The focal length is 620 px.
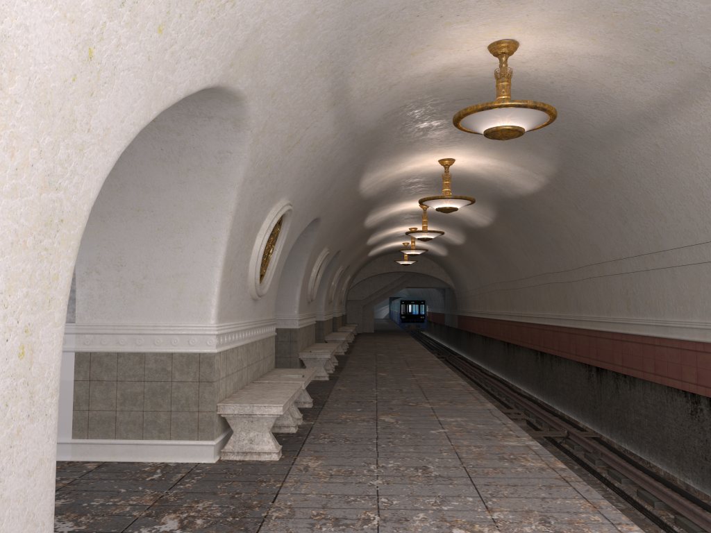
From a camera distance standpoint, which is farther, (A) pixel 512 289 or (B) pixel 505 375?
(B) pixel 505 375

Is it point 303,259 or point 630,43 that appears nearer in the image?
point 630,43

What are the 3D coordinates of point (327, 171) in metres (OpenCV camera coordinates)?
(-0.37, -1.26, 8.15)

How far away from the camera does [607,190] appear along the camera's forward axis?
9017 millimetres

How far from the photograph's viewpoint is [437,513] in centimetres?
417

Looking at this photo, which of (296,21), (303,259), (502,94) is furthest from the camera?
(303,259)

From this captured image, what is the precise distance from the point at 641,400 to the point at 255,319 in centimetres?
643

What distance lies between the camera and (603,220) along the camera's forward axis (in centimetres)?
986

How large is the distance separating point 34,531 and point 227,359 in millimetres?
3384

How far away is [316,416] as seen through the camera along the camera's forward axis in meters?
7.78

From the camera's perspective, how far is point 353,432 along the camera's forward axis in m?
6.85

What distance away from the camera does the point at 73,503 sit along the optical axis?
4.34 m

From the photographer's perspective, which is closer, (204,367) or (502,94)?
(204,367)

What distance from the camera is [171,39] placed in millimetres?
3043

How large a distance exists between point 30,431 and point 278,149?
3.69 meters

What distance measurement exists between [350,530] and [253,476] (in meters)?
1.45

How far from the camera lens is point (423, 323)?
1846 inches

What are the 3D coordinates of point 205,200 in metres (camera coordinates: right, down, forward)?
(-1.30, -0.58, 5.36)

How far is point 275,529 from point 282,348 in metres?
7.72

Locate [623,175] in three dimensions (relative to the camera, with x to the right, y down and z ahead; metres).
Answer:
(3.60, -1.23, 8.28)

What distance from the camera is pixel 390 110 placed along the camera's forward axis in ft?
24.4

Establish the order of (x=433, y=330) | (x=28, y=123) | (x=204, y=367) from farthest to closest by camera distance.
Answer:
(x=433, y=330), (x=204, y=367), (x=28, y=123)

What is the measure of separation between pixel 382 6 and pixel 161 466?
13.9 ft
